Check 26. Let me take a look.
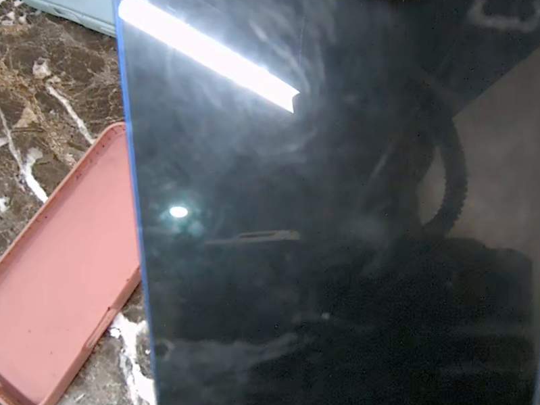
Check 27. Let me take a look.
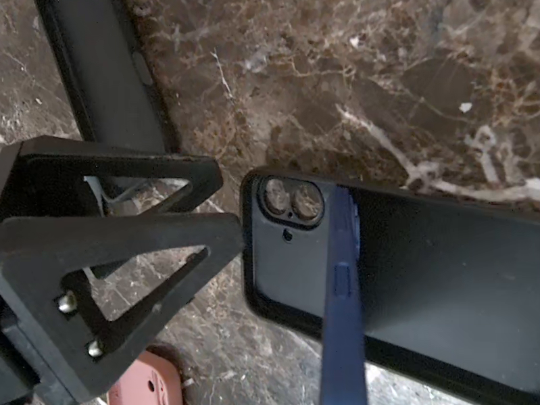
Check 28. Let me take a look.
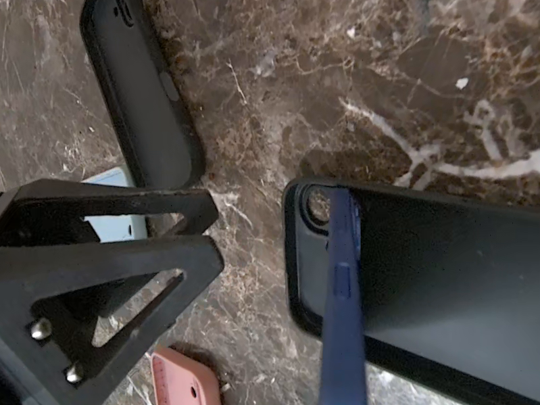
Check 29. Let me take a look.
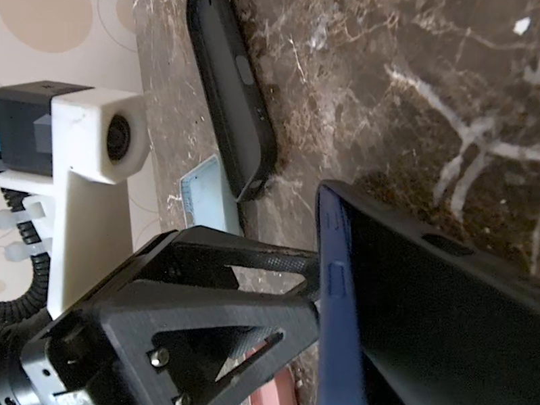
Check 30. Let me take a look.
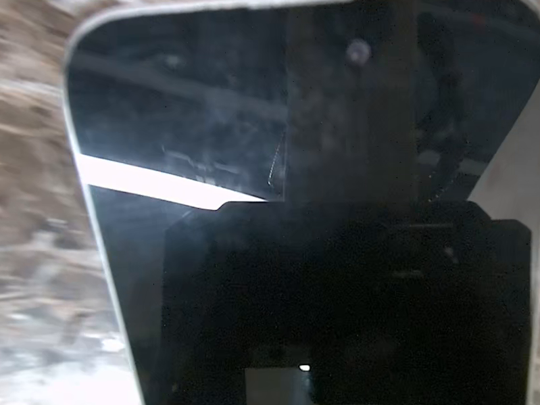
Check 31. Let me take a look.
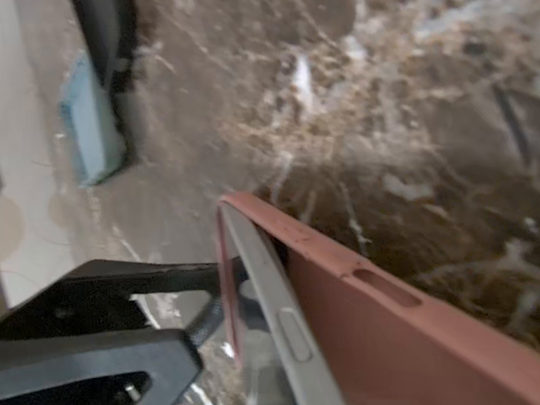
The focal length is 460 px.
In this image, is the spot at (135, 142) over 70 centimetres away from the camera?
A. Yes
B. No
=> B. No
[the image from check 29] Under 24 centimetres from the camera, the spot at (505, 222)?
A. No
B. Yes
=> B. Yes
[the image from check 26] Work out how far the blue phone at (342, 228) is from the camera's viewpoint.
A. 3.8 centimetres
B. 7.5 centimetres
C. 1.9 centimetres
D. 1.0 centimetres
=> B. 7.5 centimetres
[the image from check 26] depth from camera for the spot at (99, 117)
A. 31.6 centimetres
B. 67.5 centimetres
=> A. 31.6 centimetres
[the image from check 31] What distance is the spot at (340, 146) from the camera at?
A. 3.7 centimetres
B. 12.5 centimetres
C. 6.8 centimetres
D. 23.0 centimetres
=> B. 12.5 centimetres
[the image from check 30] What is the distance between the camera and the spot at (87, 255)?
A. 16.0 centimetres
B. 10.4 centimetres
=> A. 16.0 centimetres
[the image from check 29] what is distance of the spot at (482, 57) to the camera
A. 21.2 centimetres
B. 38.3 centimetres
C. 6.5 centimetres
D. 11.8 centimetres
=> D. 11.8 centimetres
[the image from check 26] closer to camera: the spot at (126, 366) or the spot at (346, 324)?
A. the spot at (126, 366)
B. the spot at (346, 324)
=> B. the spot at (346, 324)
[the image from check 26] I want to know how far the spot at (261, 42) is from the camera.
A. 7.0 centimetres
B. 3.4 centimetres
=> A. 7.0 centimetres
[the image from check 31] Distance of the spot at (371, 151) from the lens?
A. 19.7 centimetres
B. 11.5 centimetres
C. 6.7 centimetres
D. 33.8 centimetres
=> B. 11.5 centimetres
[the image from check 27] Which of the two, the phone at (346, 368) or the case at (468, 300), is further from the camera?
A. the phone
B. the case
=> B. the case
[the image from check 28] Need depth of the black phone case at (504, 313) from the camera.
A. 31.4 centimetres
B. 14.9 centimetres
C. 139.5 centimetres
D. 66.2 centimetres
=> B. 14.9 centimetres
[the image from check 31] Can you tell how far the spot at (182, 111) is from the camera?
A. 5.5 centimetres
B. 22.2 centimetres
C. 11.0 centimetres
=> B. 22.2 centimetres
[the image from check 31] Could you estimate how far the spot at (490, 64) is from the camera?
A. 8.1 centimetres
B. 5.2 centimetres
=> A. 8.1 centimetres
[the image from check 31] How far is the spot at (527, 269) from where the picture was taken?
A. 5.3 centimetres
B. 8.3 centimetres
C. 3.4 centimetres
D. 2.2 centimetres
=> B. 8.3 centimetres
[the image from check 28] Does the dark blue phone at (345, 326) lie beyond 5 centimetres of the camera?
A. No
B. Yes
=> B. Yes
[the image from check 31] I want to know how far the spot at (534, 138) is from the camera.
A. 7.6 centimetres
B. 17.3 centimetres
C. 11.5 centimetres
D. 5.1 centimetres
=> A. 7.6 centimetres
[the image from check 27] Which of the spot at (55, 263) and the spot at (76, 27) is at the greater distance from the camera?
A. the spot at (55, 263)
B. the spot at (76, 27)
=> B. the spot at (76, 27)
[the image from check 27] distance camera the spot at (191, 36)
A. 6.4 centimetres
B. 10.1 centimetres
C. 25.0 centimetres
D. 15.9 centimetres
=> C. 25.0 centimetres
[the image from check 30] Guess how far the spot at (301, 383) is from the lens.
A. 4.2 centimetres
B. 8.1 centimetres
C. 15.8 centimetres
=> B. 8.1 centimetres
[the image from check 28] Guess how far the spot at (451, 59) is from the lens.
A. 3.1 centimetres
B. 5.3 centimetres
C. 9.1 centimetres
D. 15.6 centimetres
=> D. 15.6 centimetres
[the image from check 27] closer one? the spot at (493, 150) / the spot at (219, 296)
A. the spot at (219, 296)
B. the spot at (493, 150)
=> B. the spot at (493, 150)
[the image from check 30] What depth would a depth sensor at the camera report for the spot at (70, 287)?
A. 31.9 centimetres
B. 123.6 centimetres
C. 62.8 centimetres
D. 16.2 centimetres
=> D. 16.2 centimetres
